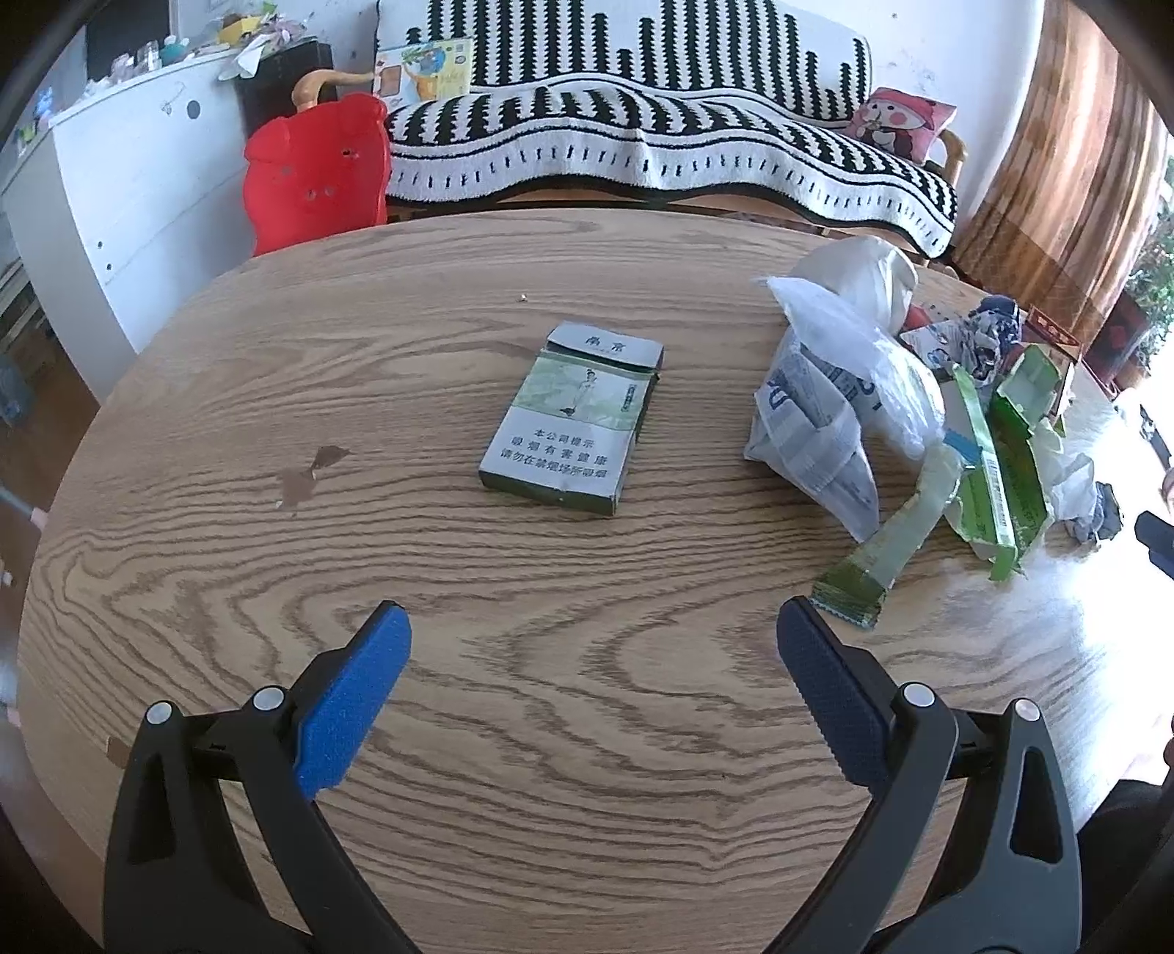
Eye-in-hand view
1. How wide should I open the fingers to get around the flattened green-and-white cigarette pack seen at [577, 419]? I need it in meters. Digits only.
0.055
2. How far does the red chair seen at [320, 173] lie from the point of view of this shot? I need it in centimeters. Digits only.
60.1
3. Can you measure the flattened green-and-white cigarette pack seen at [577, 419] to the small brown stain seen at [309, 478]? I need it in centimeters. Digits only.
12.5
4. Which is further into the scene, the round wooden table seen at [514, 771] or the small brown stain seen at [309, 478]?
small brown stain
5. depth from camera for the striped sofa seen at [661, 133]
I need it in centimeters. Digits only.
67.8
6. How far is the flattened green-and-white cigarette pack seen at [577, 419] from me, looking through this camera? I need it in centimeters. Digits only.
18.5
